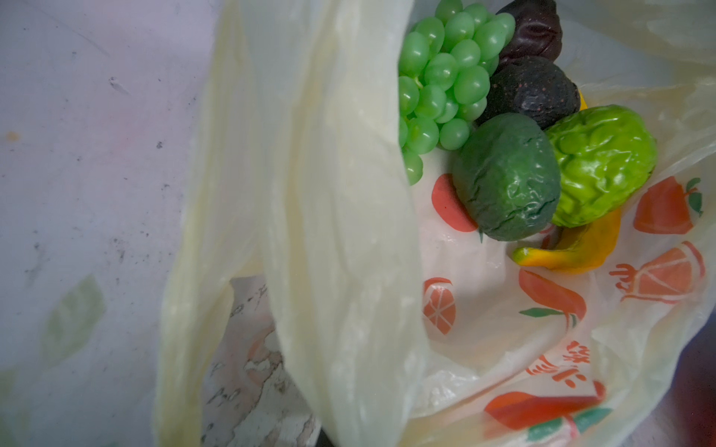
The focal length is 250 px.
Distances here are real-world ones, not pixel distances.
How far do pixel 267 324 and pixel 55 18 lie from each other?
0.172m

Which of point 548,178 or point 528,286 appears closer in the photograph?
point 548,178

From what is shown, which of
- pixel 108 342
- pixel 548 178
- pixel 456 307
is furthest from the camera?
pixel 456 307

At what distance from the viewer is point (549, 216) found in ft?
0.430

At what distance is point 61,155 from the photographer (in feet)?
0.361

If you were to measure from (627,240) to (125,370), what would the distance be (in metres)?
0.255

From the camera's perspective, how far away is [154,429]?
0.325 ft

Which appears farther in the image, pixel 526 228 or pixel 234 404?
pixel 526 228

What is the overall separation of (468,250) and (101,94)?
20.8 cm

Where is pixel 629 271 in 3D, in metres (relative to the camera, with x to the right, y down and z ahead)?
(0.148, 0.015, 0.133)

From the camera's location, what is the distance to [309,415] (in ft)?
0.391

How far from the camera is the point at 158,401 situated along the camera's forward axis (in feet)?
0.332

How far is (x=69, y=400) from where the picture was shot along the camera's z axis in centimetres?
9.3

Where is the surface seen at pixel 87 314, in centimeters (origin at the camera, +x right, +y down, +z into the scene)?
(-10.5, 2.7, 10.1)

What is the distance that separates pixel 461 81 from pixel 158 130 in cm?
15.7

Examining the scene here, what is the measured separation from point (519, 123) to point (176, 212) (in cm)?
18.1

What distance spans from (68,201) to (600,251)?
0.269 metres

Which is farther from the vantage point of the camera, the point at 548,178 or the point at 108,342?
the point at 548,178

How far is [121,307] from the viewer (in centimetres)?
10.5

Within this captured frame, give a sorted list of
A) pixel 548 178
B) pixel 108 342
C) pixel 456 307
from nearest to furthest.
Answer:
1. pixel 108 342
2. pixel 548 178
3. pixel 456 307

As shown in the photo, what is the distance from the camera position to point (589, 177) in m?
0.136

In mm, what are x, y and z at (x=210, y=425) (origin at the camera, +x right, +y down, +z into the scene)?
(-58, 72, 105)

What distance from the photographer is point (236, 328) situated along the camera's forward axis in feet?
0.384
